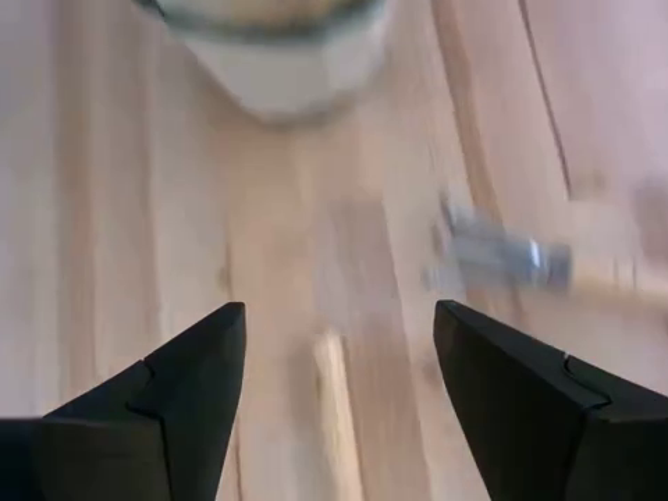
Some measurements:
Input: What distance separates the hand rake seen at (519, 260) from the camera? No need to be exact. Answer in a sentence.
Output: The hand rake seen at (519, 260) lies at roughly 213 millimeters from the camera.
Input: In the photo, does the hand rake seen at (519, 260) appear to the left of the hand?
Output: no
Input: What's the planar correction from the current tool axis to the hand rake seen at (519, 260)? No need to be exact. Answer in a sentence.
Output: Aligning the claw with the hand rake seen at (519, 260) in the gripper frame takes 89 millimeters to the right and 25 millimeters down.
